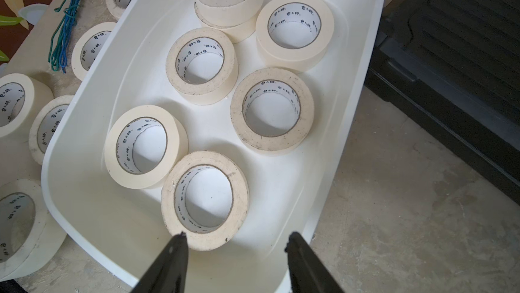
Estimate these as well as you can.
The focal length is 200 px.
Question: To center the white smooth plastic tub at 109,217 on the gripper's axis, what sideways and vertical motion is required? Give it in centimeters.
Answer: In the gripper's own frame, pointing the fingers straight at the white smooth plastic tub at 109,217 calls for a shift of 16.8 centimeters to the left and 12.8 centimeters down.

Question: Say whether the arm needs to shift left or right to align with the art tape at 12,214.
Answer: Left, that's it.

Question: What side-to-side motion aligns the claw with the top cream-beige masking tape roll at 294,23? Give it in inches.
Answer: About 4.0 inches to the right.

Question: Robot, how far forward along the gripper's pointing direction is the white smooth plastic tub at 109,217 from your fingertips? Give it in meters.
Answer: 0.128 meters ahead.

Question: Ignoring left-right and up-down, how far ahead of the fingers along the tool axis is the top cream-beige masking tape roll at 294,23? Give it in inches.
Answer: The top cream-beige masking tape roll at 294,23 is 13.0 inches ahead.

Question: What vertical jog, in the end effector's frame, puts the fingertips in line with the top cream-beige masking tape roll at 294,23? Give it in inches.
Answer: The gripper's vertical error to the top cream-beige masking tape roll at 294,23, expressed in its own frame, is 3.4 inches up.

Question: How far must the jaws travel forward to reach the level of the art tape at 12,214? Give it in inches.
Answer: Estimated 6.4 inches.

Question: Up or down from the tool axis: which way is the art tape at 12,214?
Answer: In the gripper's frame, pointing straight at the art tape at 12,214 requires the gripper to move down.

